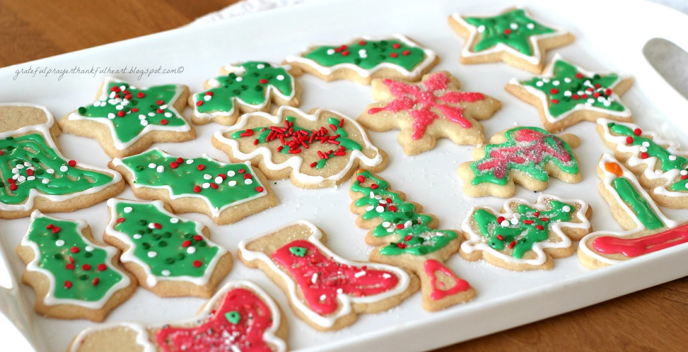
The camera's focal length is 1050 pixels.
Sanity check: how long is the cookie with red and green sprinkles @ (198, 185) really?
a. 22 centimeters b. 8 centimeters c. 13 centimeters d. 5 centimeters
b
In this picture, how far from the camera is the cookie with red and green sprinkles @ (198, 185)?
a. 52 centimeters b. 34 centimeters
a
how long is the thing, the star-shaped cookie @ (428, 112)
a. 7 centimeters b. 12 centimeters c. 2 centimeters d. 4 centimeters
a
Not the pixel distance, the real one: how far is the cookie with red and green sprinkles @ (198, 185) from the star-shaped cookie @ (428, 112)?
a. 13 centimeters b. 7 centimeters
a
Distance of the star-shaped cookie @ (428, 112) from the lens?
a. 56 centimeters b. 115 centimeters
a
